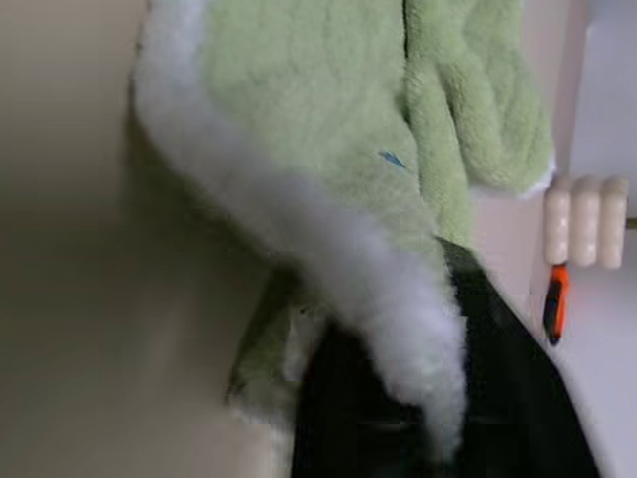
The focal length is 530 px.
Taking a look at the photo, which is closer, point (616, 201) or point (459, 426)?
point (459, 426)

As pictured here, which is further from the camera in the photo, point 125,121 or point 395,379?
point 125,121

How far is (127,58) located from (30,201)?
0.024 meters

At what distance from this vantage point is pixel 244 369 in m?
0.101

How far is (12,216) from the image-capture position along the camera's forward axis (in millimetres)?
74

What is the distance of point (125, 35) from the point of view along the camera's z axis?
7.8 centimetres

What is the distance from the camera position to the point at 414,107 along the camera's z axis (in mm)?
163

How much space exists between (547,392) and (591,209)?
0.547m

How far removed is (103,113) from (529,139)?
15.9 cm

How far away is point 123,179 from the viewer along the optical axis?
82 mm

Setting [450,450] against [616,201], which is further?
[616,201]

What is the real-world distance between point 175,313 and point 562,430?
62mm

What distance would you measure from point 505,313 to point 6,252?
0.066 meters

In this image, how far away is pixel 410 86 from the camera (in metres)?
0.159

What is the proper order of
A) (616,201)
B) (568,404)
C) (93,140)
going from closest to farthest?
(568,404)
(93,140)
(616,201)

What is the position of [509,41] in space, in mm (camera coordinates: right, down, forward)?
(73, -76, 198)

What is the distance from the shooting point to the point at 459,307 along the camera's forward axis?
65 millimetres

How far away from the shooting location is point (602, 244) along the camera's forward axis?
54.4 centimetres

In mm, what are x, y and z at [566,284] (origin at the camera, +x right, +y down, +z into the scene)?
(310, 58, 647)

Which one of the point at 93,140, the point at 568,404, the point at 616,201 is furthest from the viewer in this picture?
the point at 616,201

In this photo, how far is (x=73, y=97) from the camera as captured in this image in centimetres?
7.6

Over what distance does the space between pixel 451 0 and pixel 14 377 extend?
5.46 inches

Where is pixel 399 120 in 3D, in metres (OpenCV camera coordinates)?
(0.022, -0.033, 0.145)
